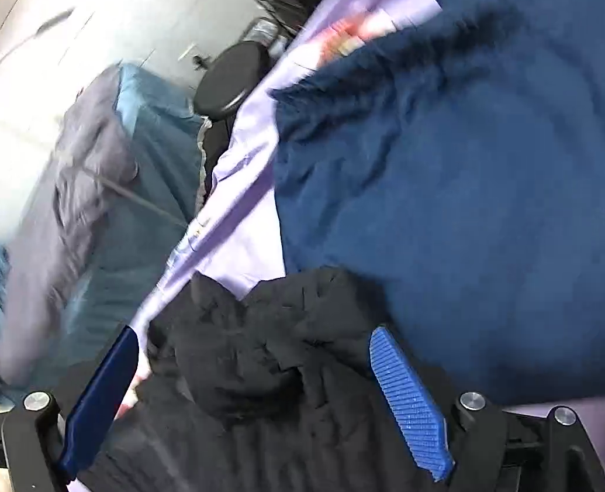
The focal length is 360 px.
(1) Could you estimate how far point (200, 224) is from the camera (meters)? No need to be exact. Answer in JSON.
Solution: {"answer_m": 0.52}
(2) How distant is point (538, 233) from point (200, 224) (meters)? No need to be exact. Answer in JSON.
Solution: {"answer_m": 0.46}
(3) how far away is point (430, 423) from point (25, 212)
I need it in meters. No need to be exact. Answer in JSON.
Solution: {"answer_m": 1.81}
(4) Please report the distance between the lens and point (430, 423). I need it in meters. No need to be exact. Answer in JSON.
Solution: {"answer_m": 0.07}
